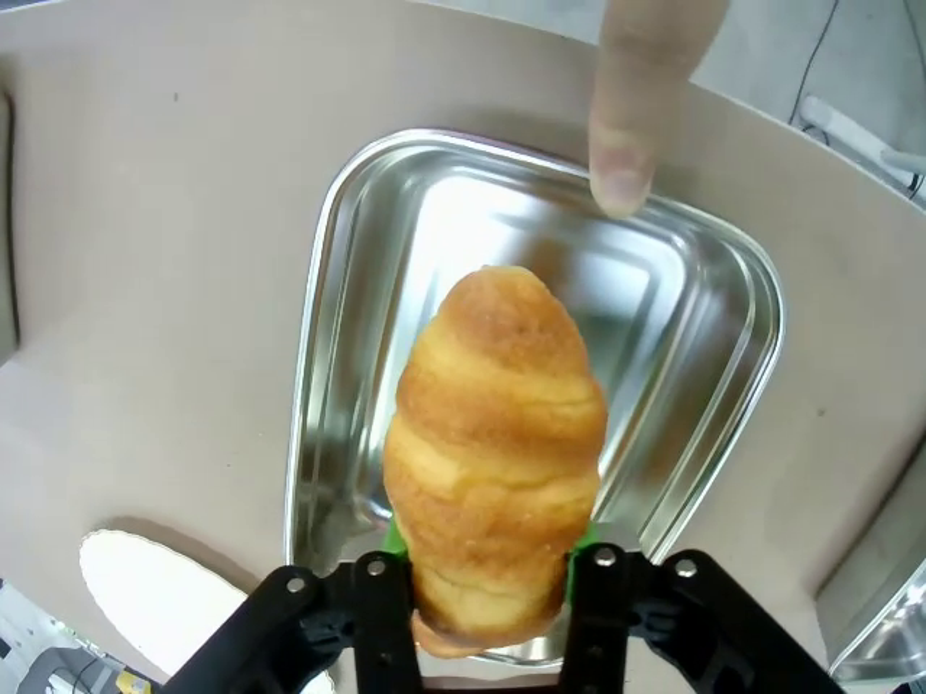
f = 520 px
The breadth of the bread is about 46 mm.
